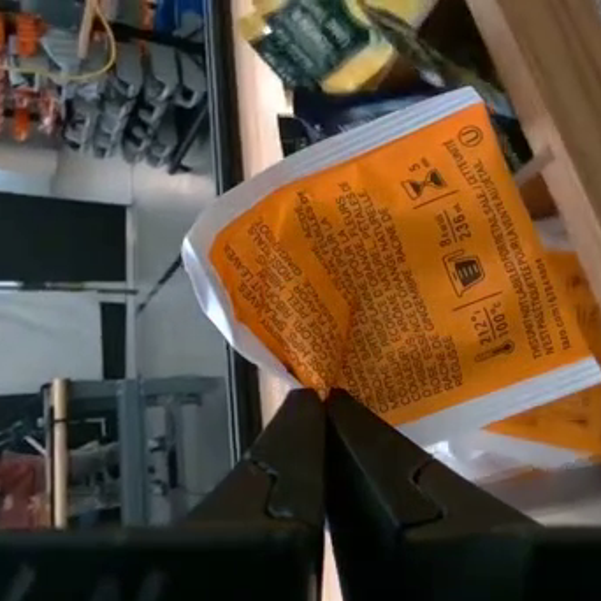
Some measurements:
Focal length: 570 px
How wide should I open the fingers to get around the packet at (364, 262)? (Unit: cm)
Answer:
roughly 6.2 centimeters
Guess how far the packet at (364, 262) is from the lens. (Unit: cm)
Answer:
roughly 11.1 centimeters
